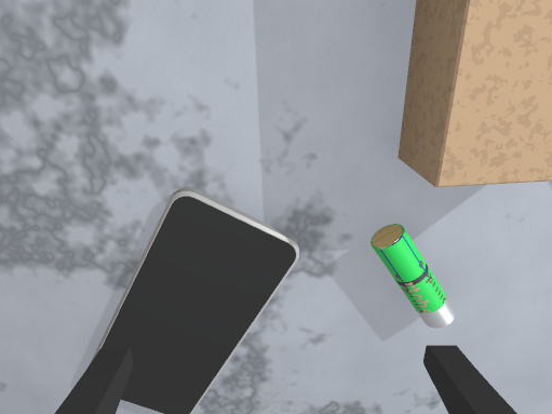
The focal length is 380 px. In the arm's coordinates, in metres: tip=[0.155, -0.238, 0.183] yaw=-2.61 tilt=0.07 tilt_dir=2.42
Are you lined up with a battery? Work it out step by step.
Battery: pixel (413, 276)
Spot straight below the gripper: (262, 180)
Offset right in the image ≈ 0.077 m
Offset up in the image ≈ -0.045 m
Image right, in the arm's axes = (cos(yaw), sin(yaw)) = (cos(-2.61), sin(-2.61)) = (-0.862, -0.507)
Image up, in the arm's axes = (-sin(yaw), cos(yaw)) = (0.507, -0.862)
Move = offset right · image right + offset up · image up = 0.077 · (-0.862, -0.507) + (-0.045) · (0.507, -0.862) = (-0.089, 0.000) m
Goal = tip + move = (0.155, -0.238) + (-0.089, 0.000) = (0.066, -0.238) m
Distance to move = √((-0.089)² + 0.000²) = 0.089 m
Lined up (within 0.02 m)? 0.089 ≥ 0.02, so no
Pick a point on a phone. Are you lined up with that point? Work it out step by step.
Phone: pixel (194, 298)
Spot straight below the gripper: (262, 180)
Offset right in the image ≈ -0.037 m
Offset up in the image ≈ -0.065 m
Image right, in the arm's axes = (cos(yaw), sin(yaw)) = (cos(-2.61), sin(-2.61)) = (-0.862, -0.507)
Image up, in the arm's axes = (-sin(yaw), cos(yaw)) = (0.507, -0.862)
Move = offset right · image right + offset up · image up = -0.037 · (-0.862, -0.507) + (-0.065) · (0.507, -0.862) = (-0.001, 0.075) m
Goal = tip + move = (0.155, -0.238) + (-0.001, 0.075) = (0.154, -0.163) m
Distance to move = √((-0.001)² + 0.075²) = 0.075 m
Lined up (within 0.02 m)? 0.075 ≥ 0.02, so no
